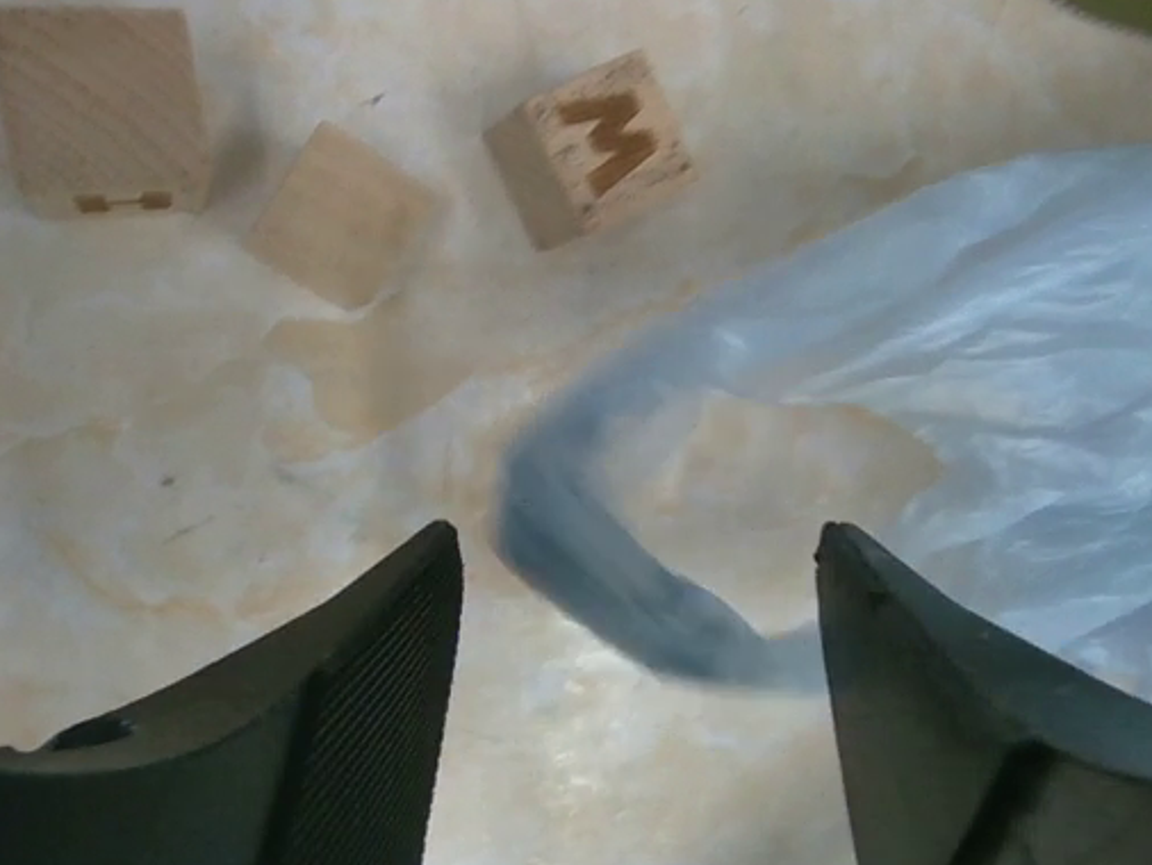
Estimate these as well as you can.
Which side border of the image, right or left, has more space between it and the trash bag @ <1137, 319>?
Left
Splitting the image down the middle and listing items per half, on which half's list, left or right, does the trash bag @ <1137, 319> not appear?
Left
